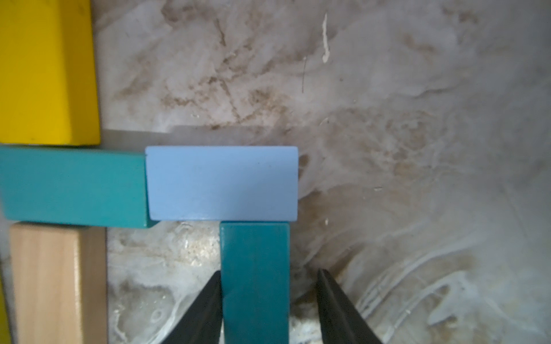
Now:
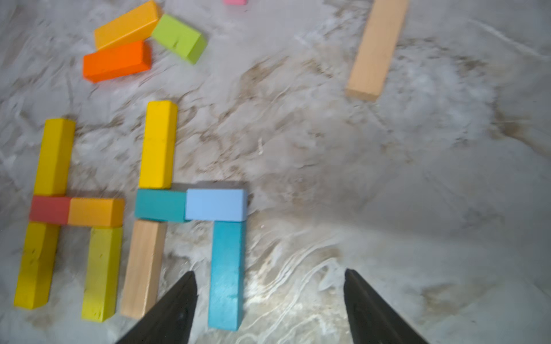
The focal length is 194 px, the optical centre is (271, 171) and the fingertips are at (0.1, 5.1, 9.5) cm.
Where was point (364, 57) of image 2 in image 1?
out of view
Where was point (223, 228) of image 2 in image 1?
[245, 236]
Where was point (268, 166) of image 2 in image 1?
[343, 91]
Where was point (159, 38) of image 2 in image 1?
out of view
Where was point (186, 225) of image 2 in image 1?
[153, 228]
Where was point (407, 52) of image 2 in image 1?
out of view
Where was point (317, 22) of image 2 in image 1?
out of view
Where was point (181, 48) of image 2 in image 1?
out of view
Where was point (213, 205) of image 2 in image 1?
[217, 186]
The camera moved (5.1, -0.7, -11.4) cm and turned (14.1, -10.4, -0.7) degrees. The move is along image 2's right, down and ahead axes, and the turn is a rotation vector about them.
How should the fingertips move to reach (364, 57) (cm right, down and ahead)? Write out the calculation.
Same point in image 1: out of view, so can't triangulate
Depth ≈ 17.8 cm
Right of the camera ≈ 8.6 cm
Down from the camera ≈ -9.8 cm
From the fingertips = (right, down, depth) - fingertips = (8.6, -9.8, 17.8) - (0.1, 5.1, 9.5) = (8.5, -14.9, 8.3) cm
Between the fingers? no
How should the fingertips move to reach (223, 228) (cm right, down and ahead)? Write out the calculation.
Same point in image 1: (245, 236)
Lens distortion: small
With the camera's turn undone = (245, 236) rotated by (-14.1, 10.4, 0.7) degrees = (278, 294)
Disparity in y = 294 - 228 = 66 px
Pixels from centre = 294 - 171 = 123 px
Depth = (focal length × move down - pixels from centre × move ahead) / disparity = (194 × (-0.7) - 123 × (-11.4)) / 66 = (-135.8 - (-1402.2)) / 66 = 1266.4 / 66 = 19.2 cm
Right of the camera ≈ -4.7 cm
Down from the camera ≈ 5.3 cm
From the fingertips = (right, down, depth) - fingertips = (-4.7, 5.3, 19.2) - (0.1, 5.1, 9.5) = (-4.8, 0.2, 9.7) cm
Between the fingers? no
